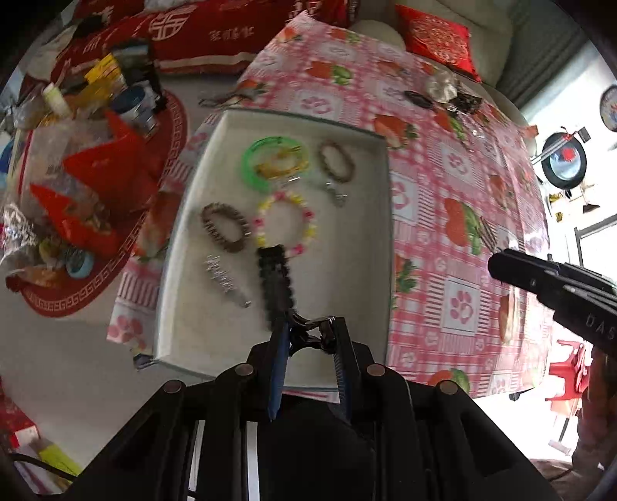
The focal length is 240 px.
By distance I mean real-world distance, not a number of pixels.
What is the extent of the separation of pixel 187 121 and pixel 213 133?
15.68 inches

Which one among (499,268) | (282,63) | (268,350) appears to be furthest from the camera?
(282,63)

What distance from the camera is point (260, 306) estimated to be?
22.0 cm

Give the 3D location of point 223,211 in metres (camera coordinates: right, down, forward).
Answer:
(-0.089, -0.053, 0.227)

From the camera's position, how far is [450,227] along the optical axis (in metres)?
0.292

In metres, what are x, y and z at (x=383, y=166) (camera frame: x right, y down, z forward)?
(0.087, -0.116, 0.259)

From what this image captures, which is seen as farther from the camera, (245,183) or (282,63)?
(282,63)

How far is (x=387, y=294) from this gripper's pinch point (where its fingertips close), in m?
0.115

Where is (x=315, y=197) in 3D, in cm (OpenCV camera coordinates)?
(0.5, -7.4, 25.7)

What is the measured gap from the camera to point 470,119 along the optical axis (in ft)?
1.276

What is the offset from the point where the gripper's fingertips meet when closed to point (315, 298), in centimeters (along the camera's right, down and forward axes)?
(0.4, -0.1, 10.2)

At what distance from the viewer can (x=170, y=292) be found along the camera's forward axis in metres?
0.192

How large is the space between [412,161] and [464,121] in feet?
0.864

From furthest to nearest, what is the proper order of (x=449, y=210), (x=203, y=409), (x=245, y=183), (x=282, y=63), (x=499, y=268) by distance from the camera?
(x=282, y=63) > (x=449, y=210) > (x=245, y=183) > (x=499, y=268) > (x=203, y=409)

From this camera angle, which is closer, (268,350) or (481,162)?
(268,350)

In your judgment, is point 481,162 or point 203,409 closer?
point 203,409

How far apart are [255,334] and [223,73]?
1307 mm

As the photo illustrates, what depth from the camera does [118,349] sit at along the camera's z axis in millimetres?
595

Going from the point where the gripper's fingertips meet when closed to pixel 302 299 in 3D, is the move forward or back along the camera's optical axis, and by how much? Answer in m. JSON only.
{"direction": "forward", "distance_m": 0.099}

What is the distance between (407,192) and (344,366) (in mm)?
272

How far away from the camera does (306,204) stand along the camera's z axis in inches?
9.71

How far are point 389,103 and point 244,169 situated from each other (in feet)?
0.964

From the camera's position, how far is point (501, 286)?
0.954ft

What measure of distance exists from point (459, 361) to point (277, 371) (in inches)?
11.08

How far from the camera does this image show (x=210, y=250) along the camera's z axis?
0.732ft

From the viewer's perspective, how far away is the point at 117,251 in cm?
37.6

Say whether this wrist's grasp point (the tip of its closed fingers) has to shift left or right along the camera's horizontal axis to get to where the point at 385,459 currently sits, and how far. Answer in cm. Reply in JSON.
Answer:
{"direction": "right", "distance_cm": 1.9}
